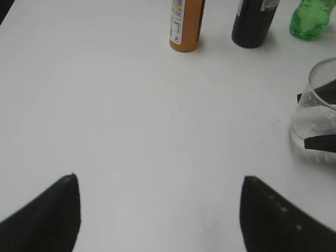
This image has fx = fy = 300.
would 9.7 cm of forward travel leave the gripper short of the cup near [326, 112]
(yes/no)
Yes.

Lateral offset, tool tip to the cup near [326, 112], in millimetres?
Right by 175 mm.

